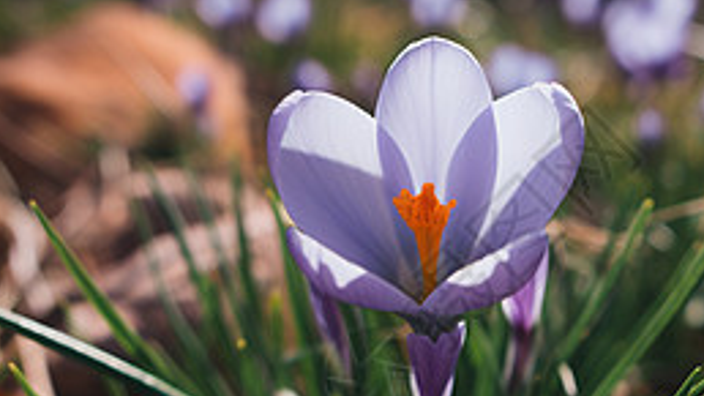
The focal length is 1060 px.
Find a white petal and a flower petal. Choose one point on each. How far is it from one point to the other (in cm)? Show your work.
White petal: pixel (530, 162), depth ≈ 15.8 cm
Flower petal: pixel (339, 184), depth ≈ 16.1 cm
Offset across the image ≈ 2.9 cm
Depth offset = 16.1 - 15.8 = 0.3 cm
Distance = √(offset across the image² + depth offset²) = √(2.9² + 0.3²) = 2.9 cm
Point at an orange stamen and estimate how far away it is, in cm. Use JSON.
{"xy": [424, 228], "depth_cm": 16.1}
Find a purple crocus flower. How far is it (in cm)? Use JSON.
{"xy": [427, 198], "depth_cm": 16.2}
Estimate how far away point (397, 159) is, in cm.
16.4
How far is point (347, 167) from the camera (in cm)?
16.2
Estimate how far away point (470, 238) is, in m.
0.168
